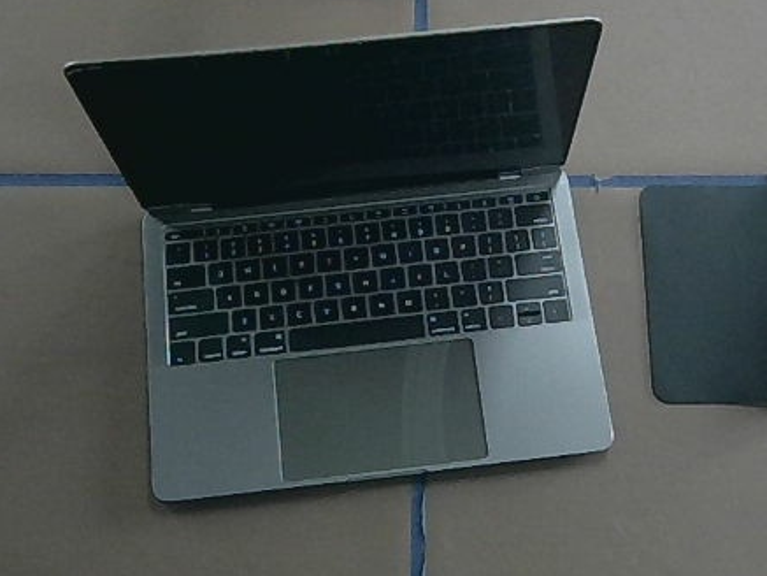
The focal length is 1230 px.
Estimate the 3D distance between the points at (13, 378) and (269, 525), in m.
0.207
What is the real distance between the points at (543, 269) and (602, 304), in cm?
4.8
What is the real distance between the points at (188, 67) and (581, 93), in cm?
29.0
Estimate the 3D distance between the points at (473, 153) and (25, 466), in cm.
38.0
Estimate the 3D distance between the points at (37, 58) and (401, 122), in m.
0.284
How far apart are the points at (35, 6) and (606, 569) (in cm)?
60.1
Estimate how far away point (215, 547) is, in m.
0.800
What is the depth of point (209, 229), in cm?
86.7
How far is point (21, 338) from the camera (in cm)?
85.5
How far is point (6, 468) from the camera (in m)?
0.820
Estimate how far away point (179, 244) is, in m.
0.865
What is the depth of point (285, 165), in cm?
88.8
